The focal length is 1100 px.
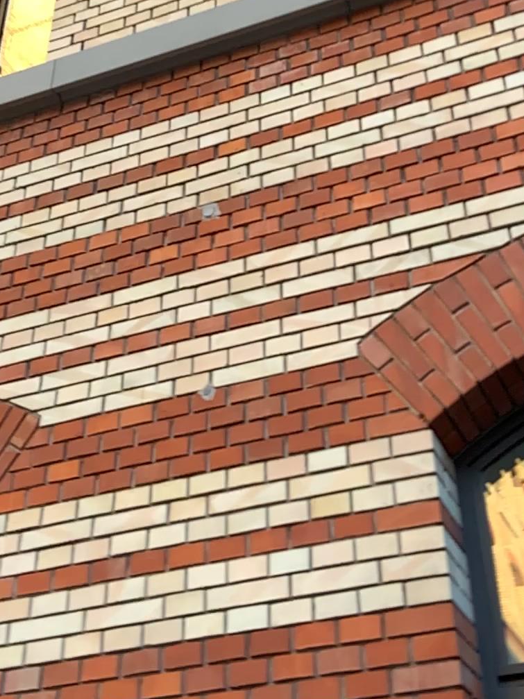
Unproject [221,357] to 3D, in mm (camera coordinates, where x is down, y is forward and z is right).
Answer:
(24, 3626, -133)

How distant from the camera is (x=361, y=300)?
3.52 metres

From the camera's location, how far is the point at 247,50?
14.2 feet

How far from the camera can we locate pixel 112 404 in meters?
3.69

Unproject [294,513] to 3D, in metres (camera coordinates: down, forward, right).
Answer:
(0.47, 3.25, 0.09)

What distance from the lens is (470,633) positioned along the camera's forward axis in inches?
118

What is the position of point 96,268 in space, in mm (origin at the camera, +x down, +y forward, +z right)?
(-296, 4048, -609)

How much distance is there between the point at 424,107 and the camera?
3.82 meters

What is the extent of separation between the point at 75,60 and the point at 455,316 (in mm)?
2226

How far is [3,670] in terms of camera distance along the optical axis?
3.36 m

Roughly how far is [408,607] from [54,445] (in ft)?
4.34

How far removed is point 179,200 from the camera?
4.06 m

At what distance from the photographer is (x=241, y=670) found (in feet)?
10.1

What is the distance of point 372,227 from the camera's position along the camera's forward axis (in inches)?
143
